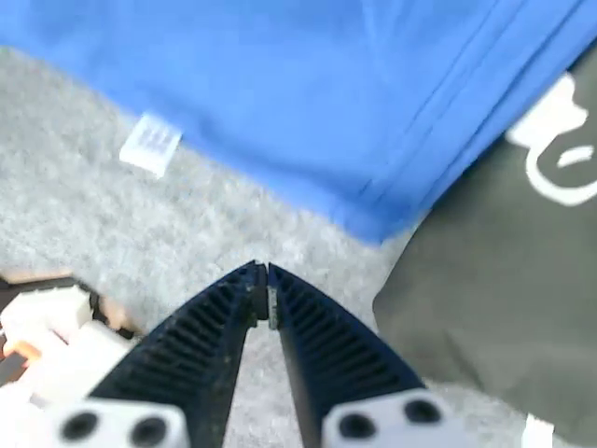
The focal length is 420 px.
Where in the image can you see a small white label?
[151,144]

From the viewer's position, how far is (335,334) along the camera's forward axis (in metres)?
0.10

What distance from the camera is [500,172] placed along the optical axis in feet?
0.46

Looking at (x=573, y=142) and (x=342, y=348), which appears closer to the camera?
(x=342, y=348)

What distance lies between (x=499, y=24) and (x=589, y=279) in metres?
0.09

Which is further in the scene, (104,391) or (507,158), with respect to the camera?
(507,158)

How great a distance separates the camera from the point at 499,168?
14.1 cm

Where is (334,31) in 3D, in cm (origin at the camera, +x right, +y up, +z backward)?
(1.3, 5.9, -13.4)

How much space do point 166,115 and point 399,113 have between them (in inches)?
3.43

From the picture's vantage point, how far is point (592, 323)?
0.16 meters

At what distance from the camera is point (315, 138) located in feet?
0.51

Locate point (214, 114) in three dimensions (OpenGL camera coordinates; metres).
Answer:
(-0.030, 0.039, -0.159)

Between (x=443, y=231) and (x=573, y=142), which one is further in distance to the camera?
(x=443, y=231)

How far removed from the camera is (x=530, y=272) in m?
0.15

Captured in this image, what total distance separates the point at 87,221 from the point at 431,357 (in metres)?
0.17

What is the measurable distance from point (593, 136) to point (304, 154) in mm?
93

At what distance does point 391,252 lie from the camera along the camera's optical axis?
18.7cm

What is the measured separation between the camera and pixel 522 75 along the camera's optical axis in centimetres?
12.6
